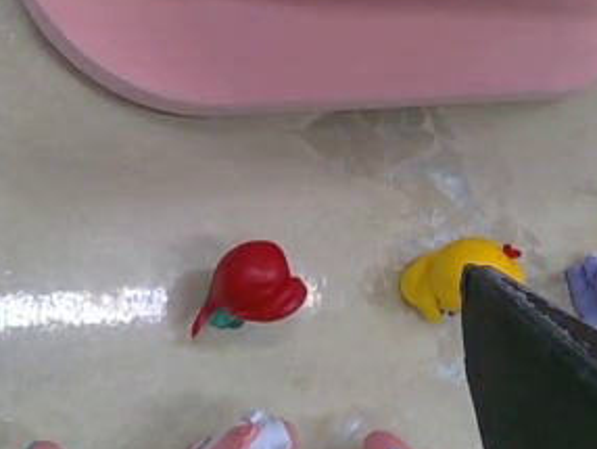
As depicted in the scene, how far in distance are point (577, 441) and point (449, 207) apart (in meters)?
0.360

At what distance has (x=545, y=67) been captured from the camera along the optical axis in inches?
18.82

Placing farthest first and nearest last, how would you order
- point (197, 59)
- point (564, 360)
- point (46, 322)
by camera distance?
point (197, 59) → point (46, 322) → point (564, 360)

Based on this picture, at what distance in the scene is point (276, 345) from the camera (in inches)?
15.25

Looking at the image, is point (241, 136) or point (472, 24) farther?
point (472, 24)

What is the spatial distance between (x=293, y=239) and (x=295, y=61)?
0.088 m

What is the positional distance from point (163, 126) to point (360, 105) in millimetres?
102

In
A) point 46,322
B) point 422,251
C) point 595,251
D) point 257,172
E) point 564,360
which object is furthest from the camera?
point 595,251

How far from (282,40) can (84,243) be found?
0.137 m

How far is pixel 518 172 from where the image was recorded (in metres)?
0.485

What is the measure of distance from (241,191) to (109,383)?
0.110m

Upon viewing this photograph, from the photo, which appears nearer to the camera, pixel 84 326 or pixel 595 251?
pixel 84 326

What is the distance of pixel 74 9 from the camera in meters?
0.350

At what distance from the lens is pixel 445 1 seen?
454 mm

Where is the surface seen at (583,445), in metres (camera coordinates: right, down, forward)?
(0.033, 0.026, 0.099)

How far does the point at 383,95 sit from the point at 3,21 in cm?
19.0

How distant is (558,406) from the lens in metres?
0.105

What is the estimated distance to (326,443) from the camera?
15.22 inches

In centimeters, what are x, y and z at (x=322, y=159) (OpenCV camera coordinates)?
(1.2, -3.4, 42.4)

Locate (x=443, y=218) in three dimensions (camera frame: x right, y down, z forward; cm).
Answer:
(7.9, -0.4, 45.1)

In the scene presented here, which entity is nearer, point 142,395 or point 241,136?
point 142,395

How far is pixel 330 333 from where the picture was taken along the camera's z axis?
402 mm

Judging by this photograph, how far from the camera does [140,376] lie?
1.162ft
